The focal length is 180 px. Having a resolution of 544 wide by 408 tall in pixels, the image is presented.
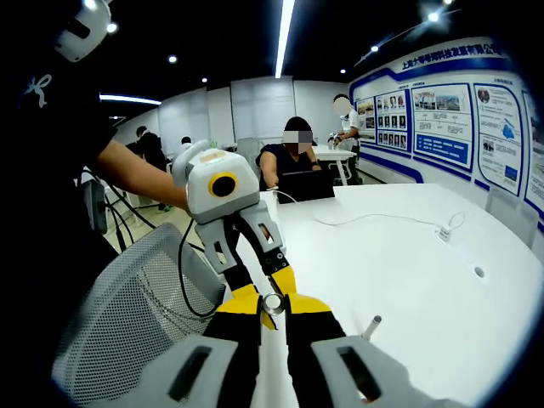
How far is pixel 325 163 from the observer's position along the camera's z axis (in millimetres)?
2286

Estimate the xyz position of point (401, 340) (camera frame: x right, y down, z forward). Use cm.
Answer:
(18.8, 19.3, 16.2)

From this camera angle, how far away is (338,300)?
265mm

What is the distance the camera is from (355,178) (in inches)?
96.88

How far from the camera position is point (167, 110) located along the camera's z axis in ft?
12.736

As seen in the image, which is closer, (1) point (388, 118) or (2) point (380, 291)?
(2) point (380, 291)

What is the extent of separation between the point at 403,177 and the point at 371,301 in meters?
3.171

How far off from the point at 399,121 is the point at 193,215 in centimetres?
339.5

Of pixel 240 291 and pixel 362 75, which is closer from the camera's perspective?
pixel 240 291

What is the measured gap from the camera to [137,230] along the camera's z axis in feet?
7.214

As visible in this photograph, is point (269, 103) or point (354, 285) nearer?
point (354, 285)

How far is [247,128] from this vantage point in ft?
14.042

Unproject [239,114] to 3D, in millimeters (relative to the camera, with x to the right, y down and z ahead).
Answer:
(-933, -2516, 4124)

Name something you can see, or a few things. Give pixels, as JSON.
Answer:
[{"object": "spring", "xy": [273, 302]}]

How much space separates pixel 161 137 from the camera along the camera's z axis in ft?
13.580

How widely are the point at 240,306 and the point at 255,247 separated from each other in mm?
104

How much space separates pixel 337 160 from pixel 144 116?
5.600 m

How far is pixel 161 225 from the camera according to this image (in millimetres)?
252
